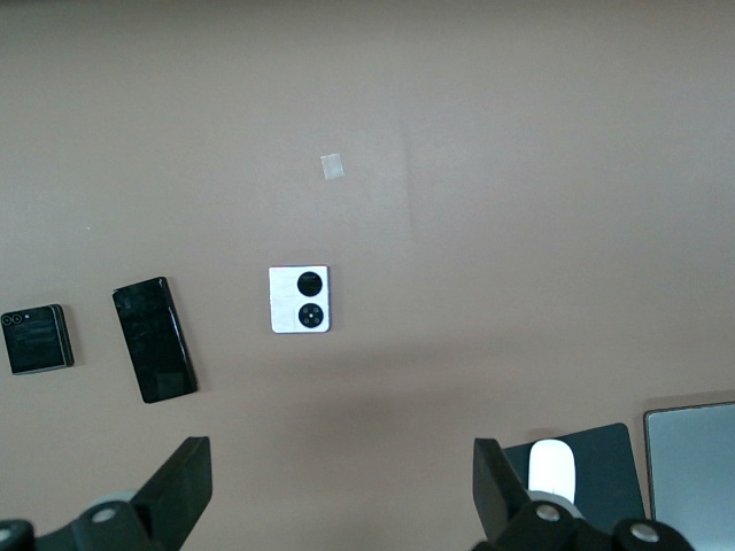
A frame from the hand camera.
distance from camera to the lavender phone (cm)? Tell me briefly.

Measured from the camera, the lavender phone is 56.8 cm away.

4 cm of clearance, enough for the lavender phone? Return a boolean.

false

